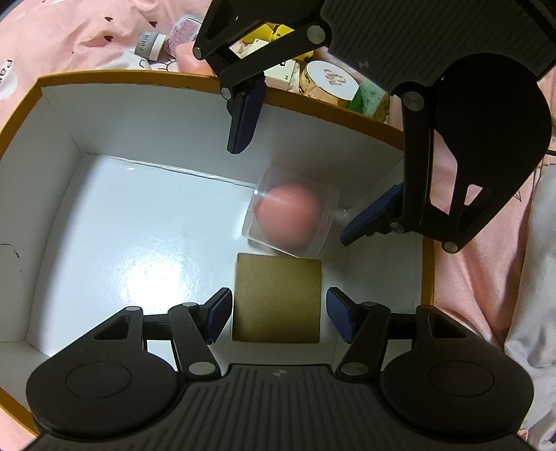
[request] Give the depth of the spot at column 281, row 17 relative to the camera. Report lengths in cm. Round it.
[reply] 7
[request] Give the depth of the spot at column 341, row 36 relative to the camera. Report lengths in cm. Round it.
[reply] 6
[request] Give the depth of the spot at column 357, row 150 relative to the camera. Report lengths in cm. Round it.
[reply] 16
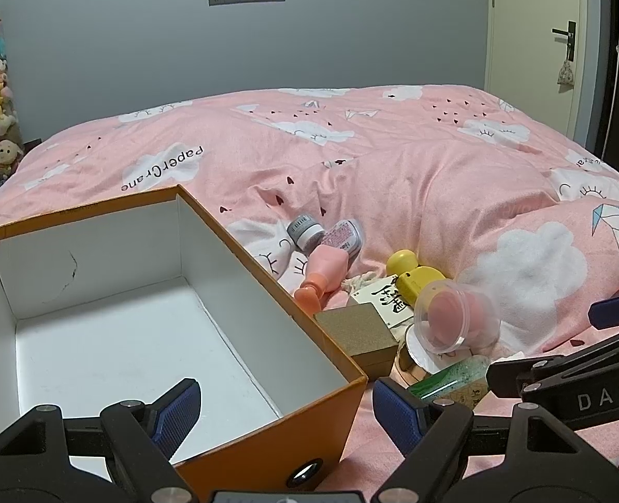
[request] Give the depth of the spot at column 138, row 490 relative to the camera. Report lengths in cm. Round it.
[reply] 6
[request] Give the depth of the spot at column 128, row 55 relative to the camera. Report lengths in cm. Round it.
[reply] 170
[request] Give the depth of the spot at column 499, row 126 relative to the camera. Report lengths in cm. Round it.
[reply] 96
